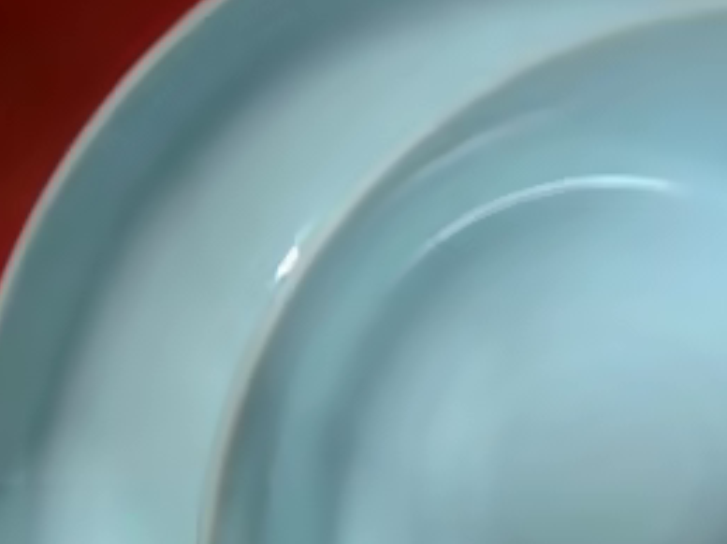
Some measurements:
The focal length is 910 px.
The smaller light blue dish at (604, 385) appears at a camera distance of 5.1 in.
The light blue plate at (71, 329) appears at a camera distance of 4.9 in.
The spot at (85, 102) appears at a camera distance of 5.4 in.
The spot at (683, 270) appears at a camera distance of 5.0 in.
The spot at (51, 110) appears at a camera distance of 5.3 in.
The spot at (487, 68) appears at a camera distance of 5.4 in.
